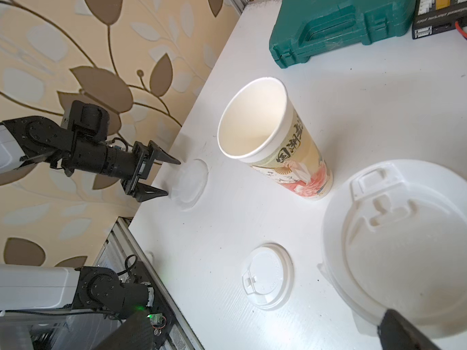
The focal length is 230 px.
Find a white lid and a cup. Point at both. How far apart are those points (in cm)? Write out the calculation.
White lid: pixel (418, 250), depth ≈ 11.4 cm
Cup: pixel (275, 152), depth ≈ 22.4 cm
Difference in the image plane ≈ 9.1 cm
Depth difference = 22.4 − 11.4 = 11.0 cm
Distance = √(difference in the image plane² + depth difference²) = √(9.1² + 11.0²) = 14.3 cm
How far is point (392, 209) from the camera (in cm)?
12.6
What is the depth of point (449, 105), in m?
0.289
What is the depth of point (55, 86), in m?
0.521
